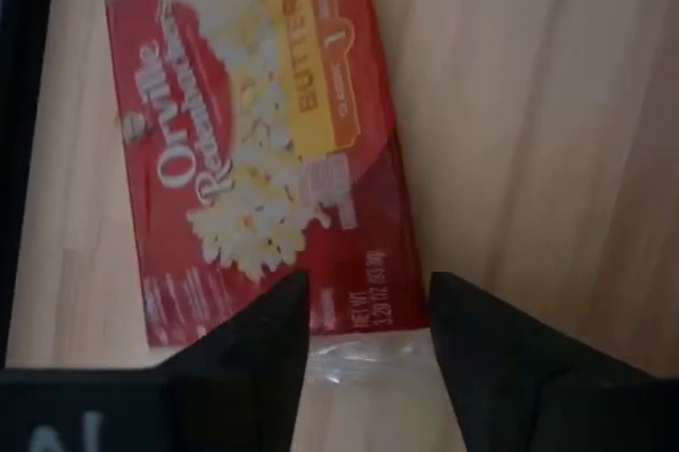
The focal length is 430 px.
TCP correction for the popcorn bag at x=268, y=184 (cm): left by 3 and up by 2
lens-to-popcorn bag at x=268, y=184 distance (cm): 13
